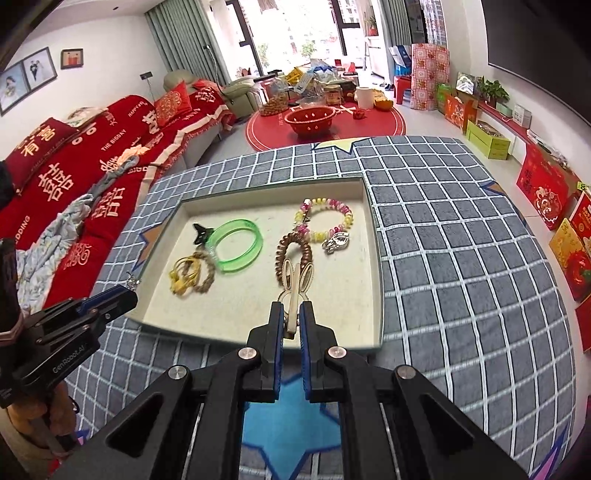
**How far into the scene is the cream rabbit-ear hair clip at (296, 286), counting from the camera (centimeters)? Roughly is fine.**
14 centimeters

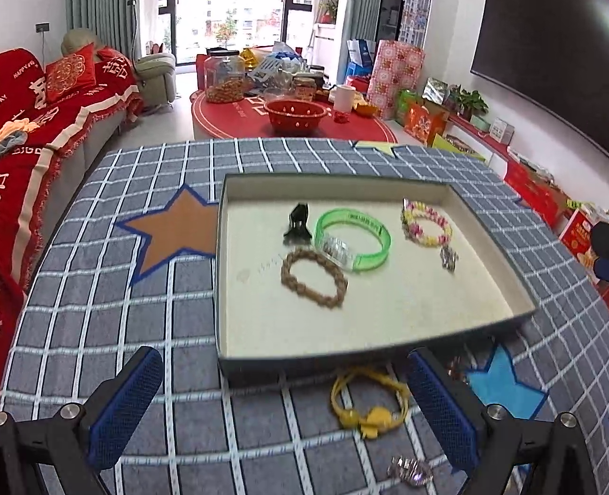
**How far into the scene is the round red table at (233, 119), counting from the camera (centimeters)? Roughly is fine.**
87 centimeters

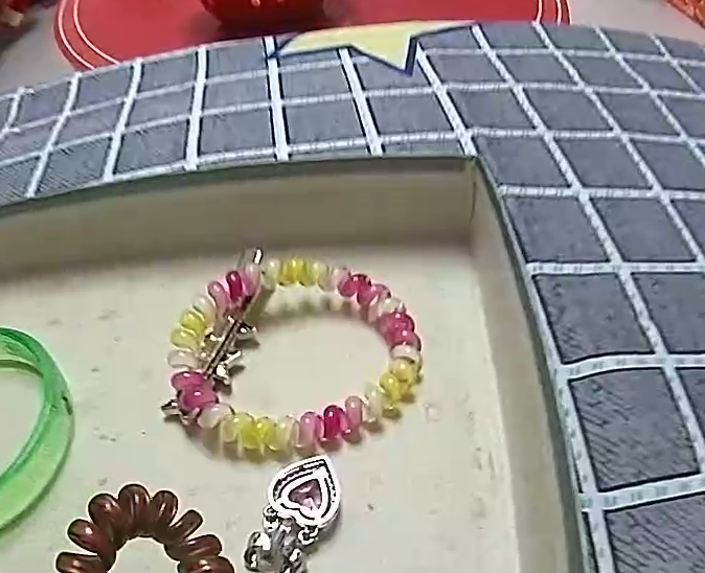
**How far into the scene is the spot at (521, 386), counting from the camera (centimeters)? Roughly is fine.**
17 centimeters

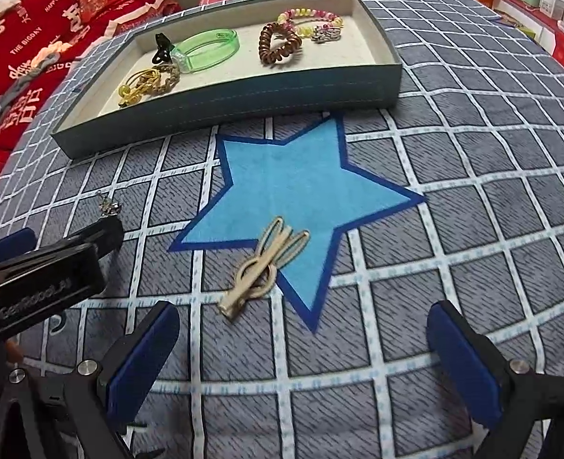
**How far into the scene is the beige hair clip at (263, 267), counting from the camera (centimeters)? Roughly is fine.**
14 centimeters

